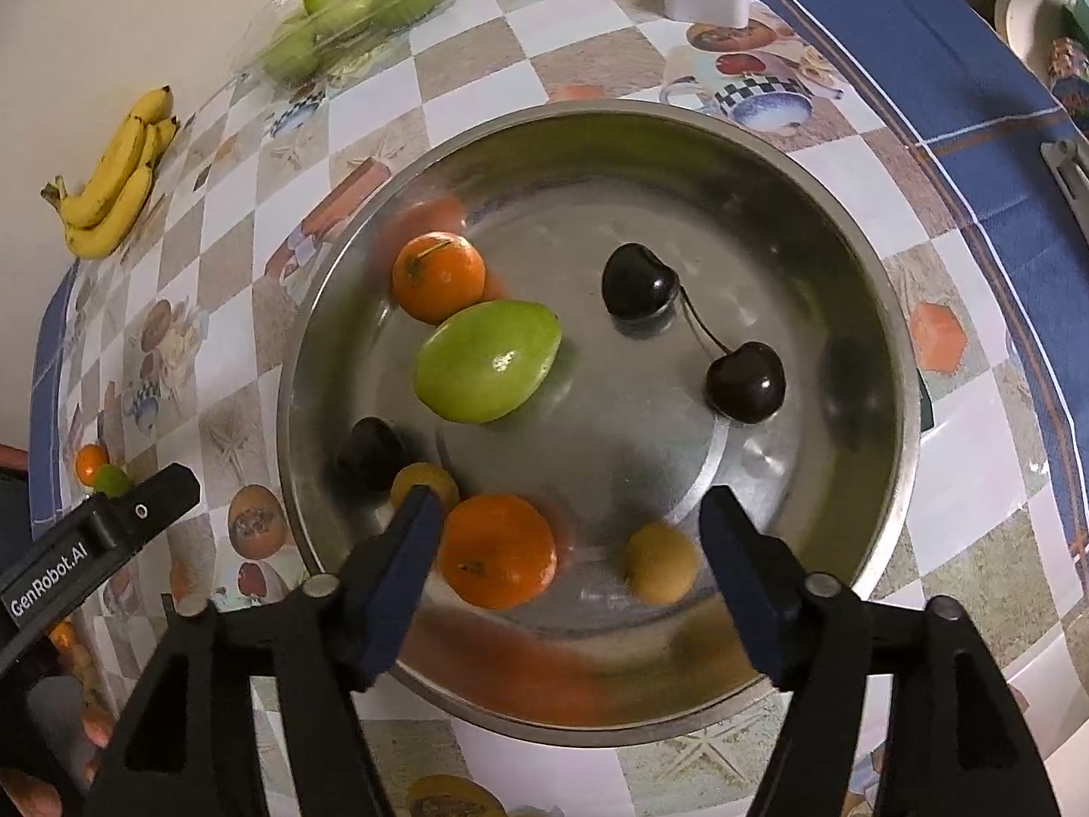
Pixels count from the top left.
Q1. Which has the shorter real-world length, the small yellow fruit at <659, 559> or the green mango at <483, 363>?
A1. The small yellow fruit.

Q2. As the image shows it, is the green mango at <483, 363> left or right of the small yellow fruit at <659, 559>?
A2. Left.

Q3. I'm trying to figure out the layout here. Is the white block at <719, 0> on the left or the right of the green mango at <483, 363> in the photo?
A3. Right.

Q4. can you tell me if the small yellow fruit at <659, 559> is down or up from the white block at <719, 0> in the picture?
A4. Down.

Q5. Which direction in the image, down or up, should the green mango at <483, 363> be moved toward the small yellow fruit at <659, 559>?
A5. Down.

